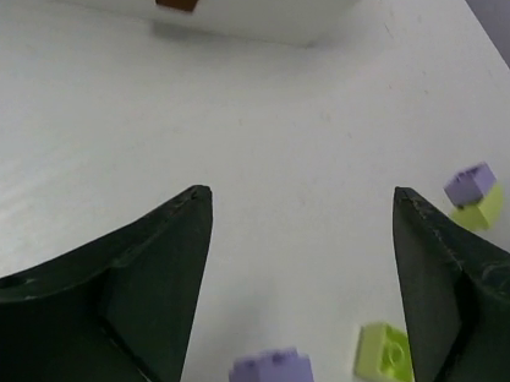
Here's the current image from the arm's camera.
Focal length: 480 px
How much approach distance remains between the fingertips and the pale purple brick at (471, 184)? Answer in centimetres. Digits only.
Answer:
15.1
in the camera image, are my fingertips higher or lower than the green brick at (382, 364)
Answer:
higher
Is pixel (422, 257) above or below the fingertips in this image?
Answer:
below
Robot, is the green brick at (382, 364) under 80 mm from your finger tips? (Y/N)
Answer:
N
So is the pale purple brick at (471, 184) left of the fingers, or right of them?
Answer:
right
